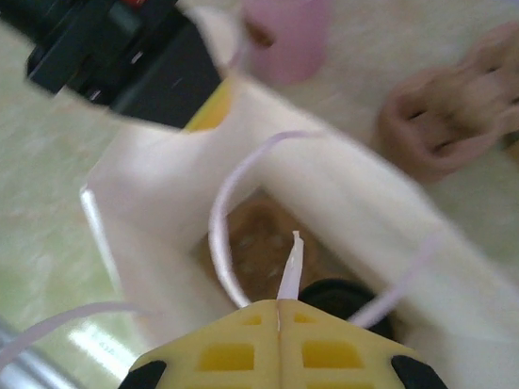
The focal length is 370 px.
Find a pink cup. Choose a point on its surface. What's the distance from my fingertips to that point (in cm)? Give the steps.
Where the fingertips would meet: at (277, 318), depth ≈ 9.3 cm
Pink cup: at (285, 23), depth ≈ 39.1 cm
Forward = object depth − fingertip depth = 39.1 − 9.3 = 29.8 cm
Right of the fingertips ≈ 1.4 cm
Down from the fingertips ≈ -19.9 cm
Distance = √(forward² + right² + down²) = √(29.8² + 1.4² + (-19.9)²) = 35.9 cm
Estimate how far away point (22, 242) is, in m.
0.448
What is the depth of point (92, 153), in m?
0.483
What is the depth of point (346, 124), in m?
0.472
